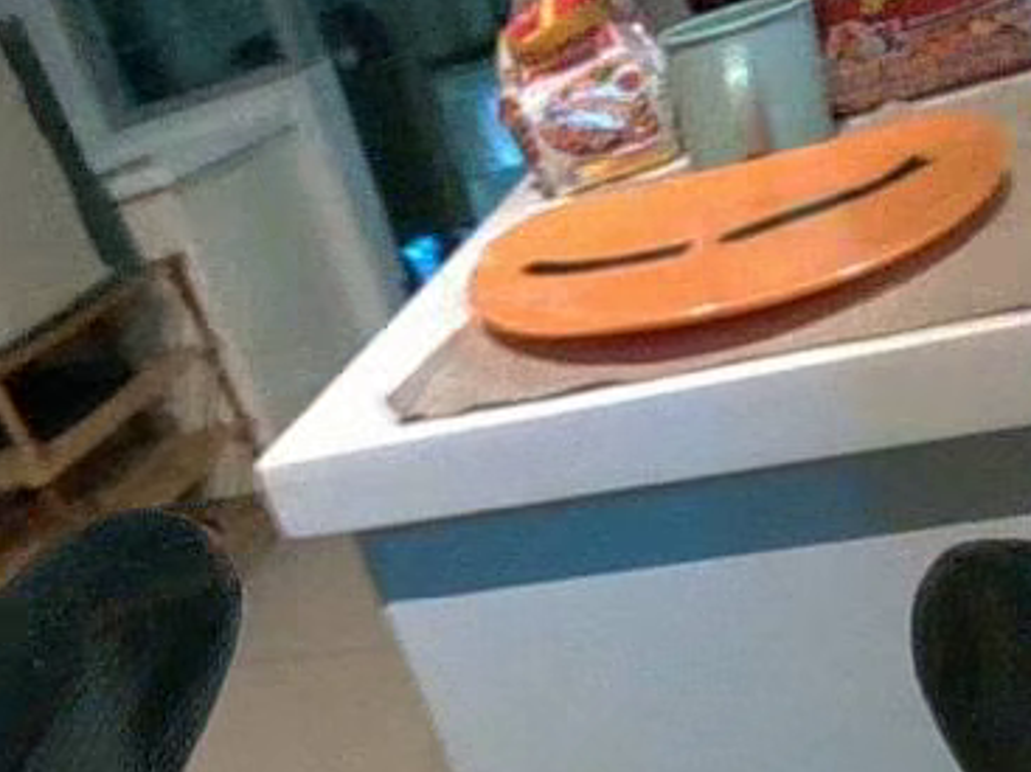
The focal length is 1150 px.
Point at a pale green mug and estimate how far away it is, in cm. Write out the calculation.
Position in the image: (751, 77)
Endpoints: (668, 95), (824, 60)
Span in the image = √((824 − 668)² + (95 − 60)²) = 160 px
True span ≈ 7.7 cm
Distance = focal length × true span / span in the image = 1150 × 7.7 / 160 = 55.3 cm
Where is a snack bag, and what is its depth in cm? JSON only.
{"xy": [585, 65], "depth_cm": 66.8}
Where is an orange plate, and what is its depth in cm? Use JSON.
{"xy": [737, 231], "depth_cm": 46.7}
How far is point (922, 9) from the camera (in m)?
0.605
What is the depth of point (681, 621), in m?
0.420
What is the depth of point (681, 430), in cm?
36.4
